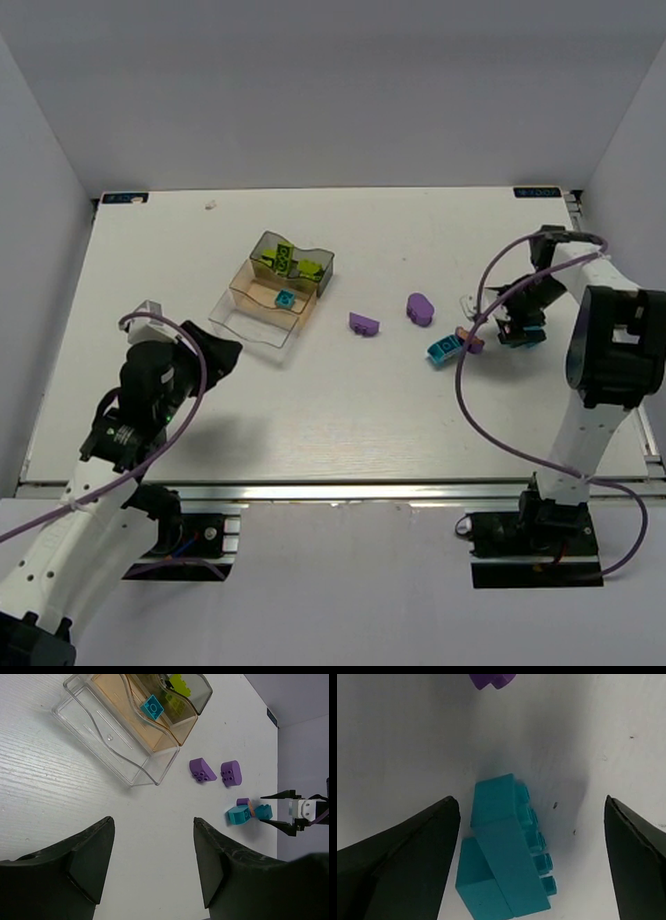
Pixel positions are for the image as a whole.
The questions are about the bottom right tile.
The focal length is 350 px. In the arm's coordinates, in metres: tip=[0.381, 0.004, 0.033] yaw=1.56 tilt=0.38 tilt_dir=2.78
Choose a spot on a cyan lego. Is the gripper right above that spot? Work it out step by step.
Cyan lego: pixel (505, 850)
Going straight down, the gripper lands at: (527, 781)
Offset right in the picture ~ -0.012 m
Offset up in the picture ~ -0.018 m
Picture right, in the arm's axes = (cos(yaw), sin(yaw)) = (cos(1.56), sin(1.56)) = (0.011, 1.000)
Picture up, in the arm's axes = (-sin(yaw), cos(yaw)) = (-1.000, 0.011)
Move = offset right * picture right + offset up * picture up = -0.012 * (0.011, 1.000) + (-0.018) * (-1.000, 0.011) = (0.018, -0.012) m
New position = tip + move = (0.381, 0.004) + (0.018, -0.012) = (0.399, -0.008) m
Length of the move = sqrt(0.018**2 + (-0.012)**2) = 0.022 m
Lined up (within 0.02 m)? 0.022 >= 0.02, so no
